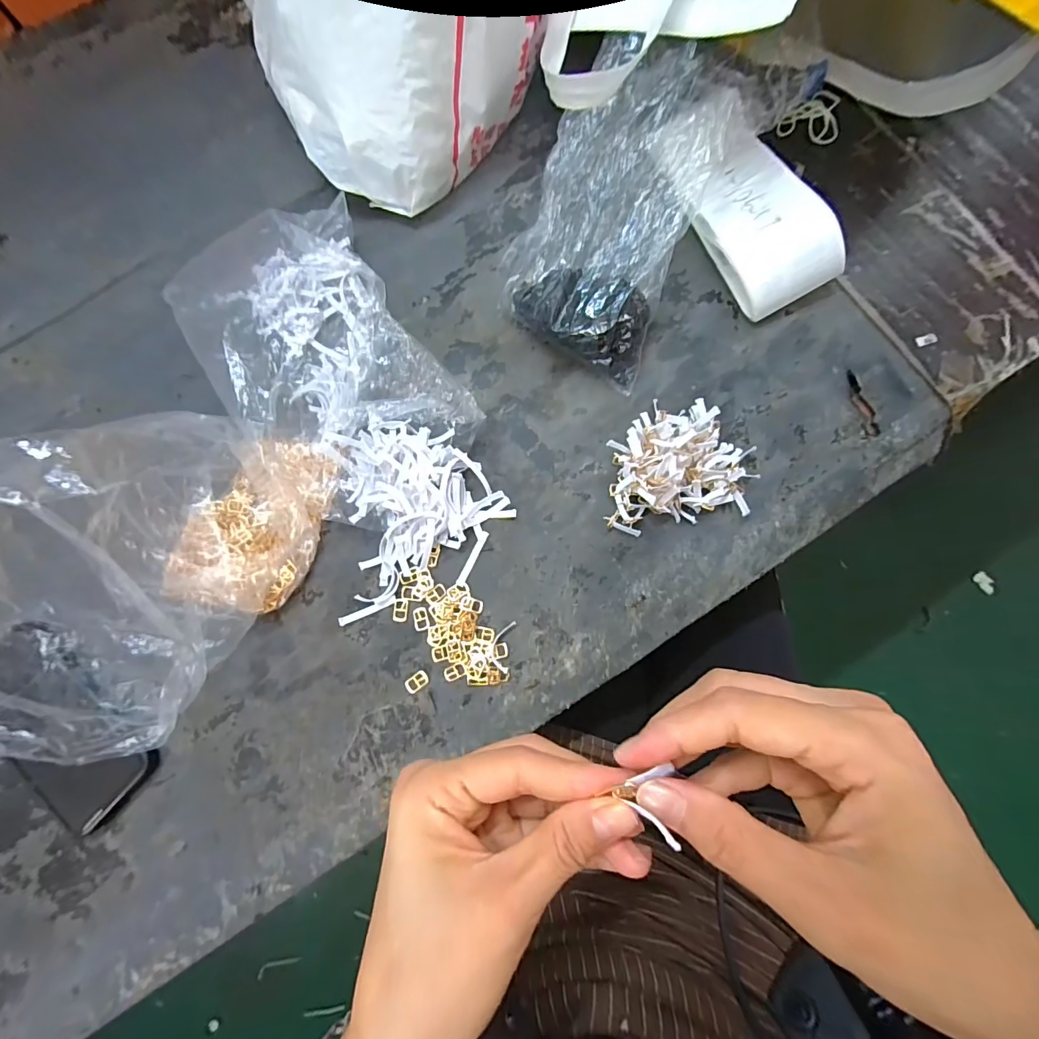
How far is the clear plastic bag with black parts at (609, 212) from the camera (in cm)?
37.9
